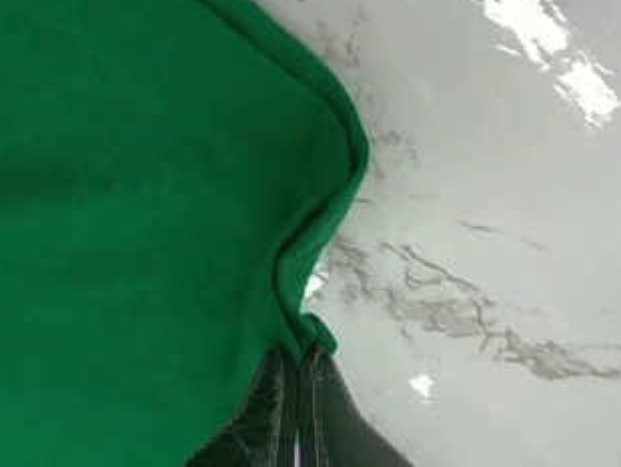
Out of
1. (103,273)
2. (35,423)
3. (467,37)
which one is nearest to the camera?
(467,37)

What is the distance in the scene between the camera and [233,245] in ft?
0.574

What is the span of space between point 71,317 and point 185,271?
0.103ft

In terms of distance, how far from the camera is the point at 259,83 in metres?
0.159

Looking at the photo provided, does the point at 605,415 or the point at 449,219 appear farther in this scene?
the point at 605,415

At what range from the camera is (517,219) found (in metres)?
0.180

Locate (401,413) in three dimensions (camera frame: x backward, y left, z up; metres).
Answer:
(-0.209, -0.024, -0.049)

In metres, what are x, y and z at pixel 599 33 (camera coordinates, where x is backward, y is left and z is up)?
(-0.158, -0.058, 0.040)

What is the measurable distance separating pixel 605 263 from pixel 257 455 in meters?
0.123

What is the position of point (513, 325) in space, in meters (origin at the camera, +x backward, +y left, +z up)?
(-0.196, -0.051, -0.023)

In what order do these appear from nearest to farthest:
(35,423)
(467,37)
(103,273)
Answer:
(467,37), (103,273), (35,423)

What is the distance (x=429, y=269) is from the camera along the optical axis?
186 millimetres

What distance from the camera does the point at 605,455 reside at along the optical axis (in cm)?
22.1

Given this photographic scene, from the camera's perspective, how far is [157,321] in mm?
186

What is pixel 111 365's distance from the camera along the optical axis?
0.192 meters

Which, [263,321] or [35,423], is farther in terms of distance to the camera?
[35,423]

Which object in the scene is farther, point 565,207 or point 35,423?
point 35,423

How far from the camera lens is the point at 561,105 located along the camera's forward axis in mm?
166

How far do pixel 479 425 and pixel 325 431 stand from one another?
12.3 centimetres

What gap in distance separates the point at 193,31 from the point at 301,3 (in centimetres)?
2.2

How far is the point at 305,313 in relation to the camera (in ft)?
0.618

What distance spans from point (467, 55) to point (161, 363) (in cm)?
10.2
